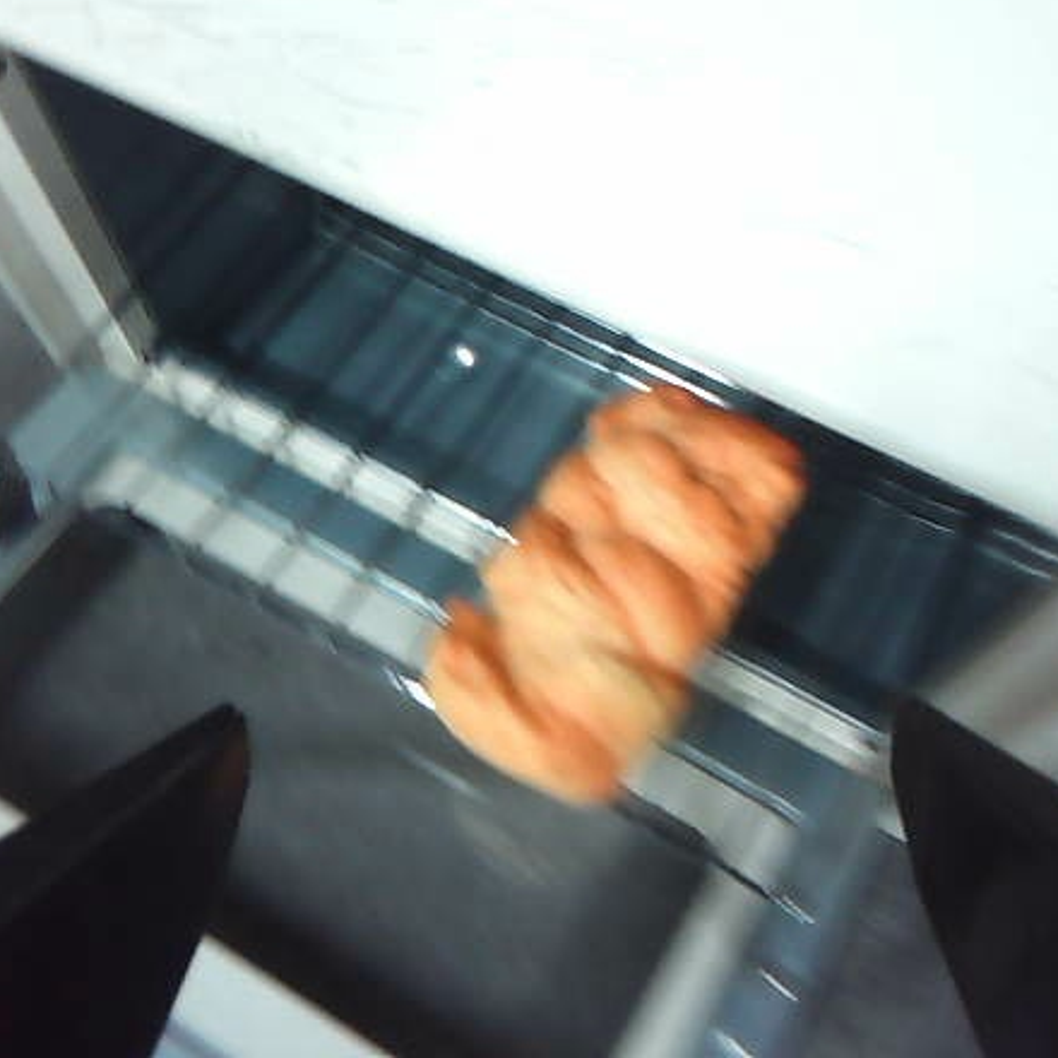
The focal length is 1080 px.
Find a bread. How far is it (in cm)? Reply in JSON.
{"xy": [638, 547], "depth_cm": 23.8}
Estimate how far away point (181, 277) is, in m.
0.331
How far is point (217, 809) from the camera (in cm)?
11.1
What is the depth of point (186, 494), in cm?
36.8
